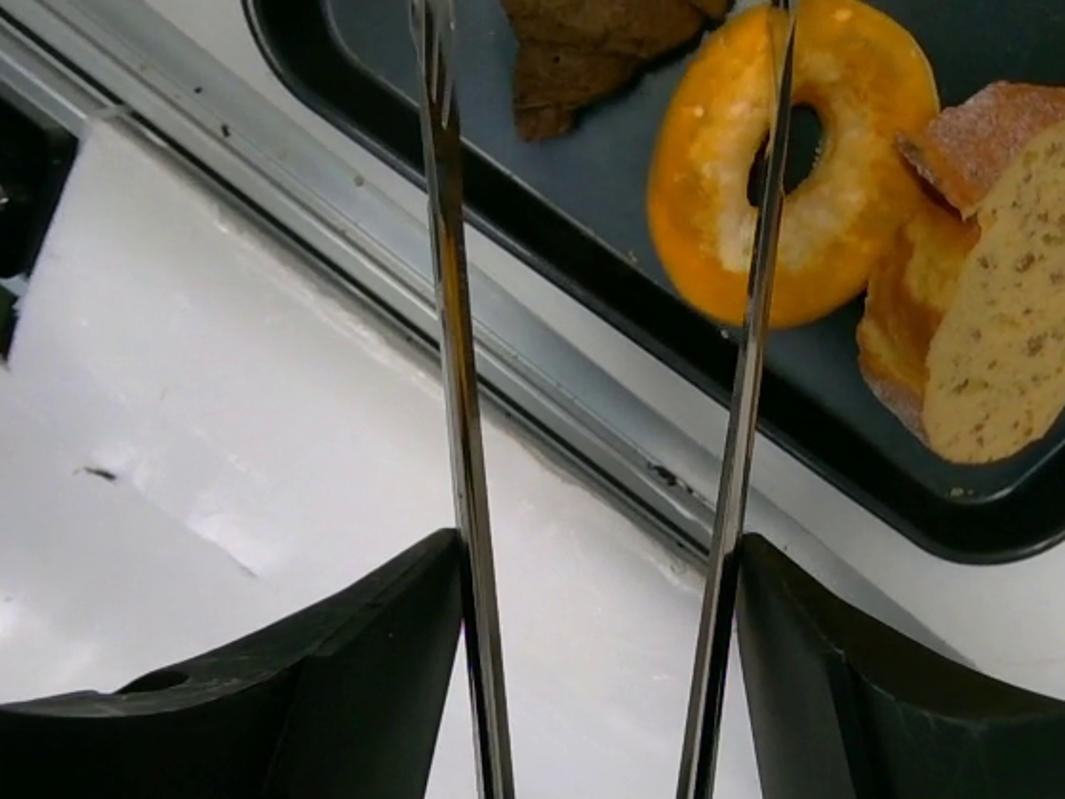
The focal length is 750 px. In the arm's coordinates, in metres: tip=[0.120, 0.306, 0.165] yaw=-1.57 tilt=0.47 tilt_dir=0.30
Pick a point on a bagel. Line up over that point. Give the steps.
Bagel: pixel (862, 71)
Spot straight below the gripper: (665, 359)
Gap right in the picture ≈ 0.054 m
Gap up in the picture ≈ 0.090 m
Picture right, in the arm's axes = (cos(yaw), sin(yaw)) = (cos(-1.57), sin(-1.57)) = (0.001, -1.000)
Picture up, in the arm's axes = (-sin(yaw), cos(yaw)) = (1.000, 0.001)
Move = gap right * picture right + gap up * picture up = 0.054 * (0.001, -1.000) + 0.090 * (1.000, 0.001) = (0.090, -0.054) m
Goal = tip + move = (0.120, 0.306) + (0.090, -0.054) = (0.210, 0.252) m
Distance to move = sqrt(0.090^2 + (-0.054)^2) = 0.105 m
Lined up before the move (within 0.02 m)? 0.105 >= 0.02, so no
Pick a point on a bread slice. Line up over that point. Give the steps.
Bread slice: pixel (997, 290)
Spot straight below the gripper: (665, 359)
Gap right in the picture ≈ 0.099 m
Gap up in the picture ≈ 0.032 m
Picture right, in the arm's axes = (cos(yaw), sin(yaw)) = (cos(-1.57), sin(-1.57)) = (0.001, -1.000)
Picture up, in the arm's axes = (-sin(yaw), cos(yaw)) = (1.000, 0.001)
Move = gap right * picture right + gap up * picture up = 0.099 * (0.001, -1.000) + 0.032 * (1.000, 0.001) = (0.032, -0.099) m
Goal = tip + move = (0.120, 0.306) + (0.032, -0.099) = (0.152, 0.207) m
Distance to move = sqrt(0.032^2 + (-0.099)^2) = 0.104 m
Lined up before the move (within 0.02 m)? 0.104 >= 0.02, so no
